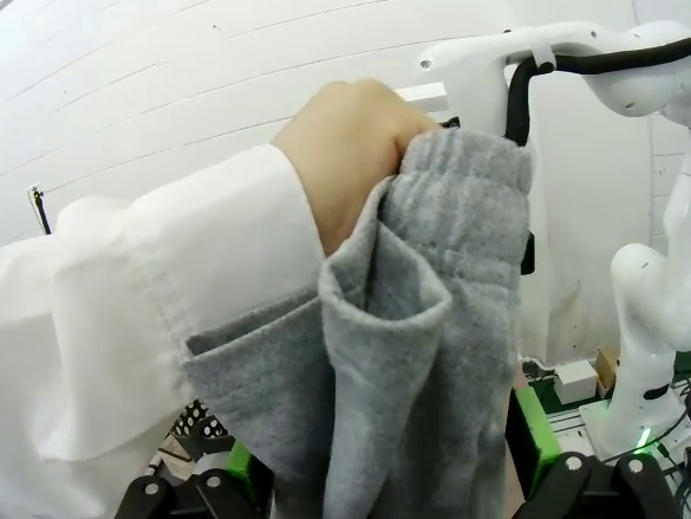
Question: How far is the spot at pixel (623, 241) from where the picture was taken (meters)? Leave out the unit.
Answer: 1.63

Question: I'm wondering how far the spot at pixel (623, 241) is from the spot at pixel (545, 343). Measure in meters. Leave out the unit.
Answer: 0.60

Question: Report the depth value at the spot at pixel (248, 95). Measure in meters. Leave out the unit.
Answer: 1.63

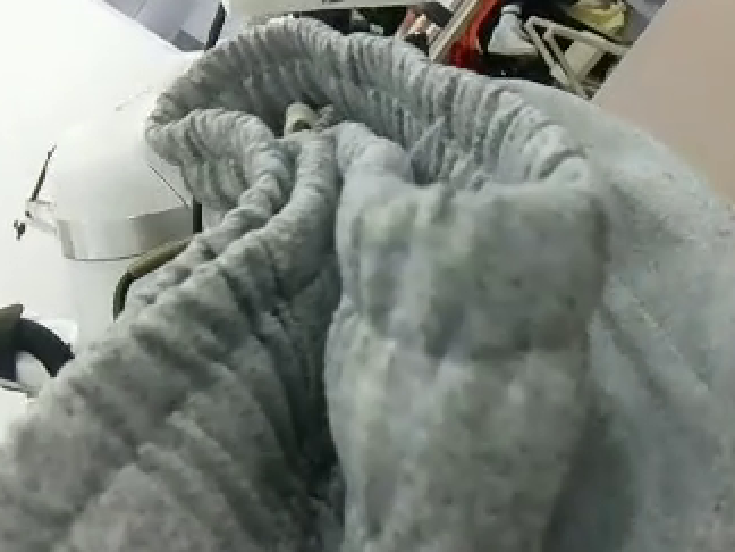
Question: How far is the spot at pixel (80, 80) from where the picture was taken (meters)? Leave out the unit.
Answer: 3.99

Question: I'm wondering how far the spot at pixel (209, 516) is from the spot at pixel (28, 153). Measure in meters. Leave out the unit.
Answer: 4.36

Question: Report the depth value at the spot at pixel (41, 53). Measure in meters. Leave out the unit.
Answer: 3.93

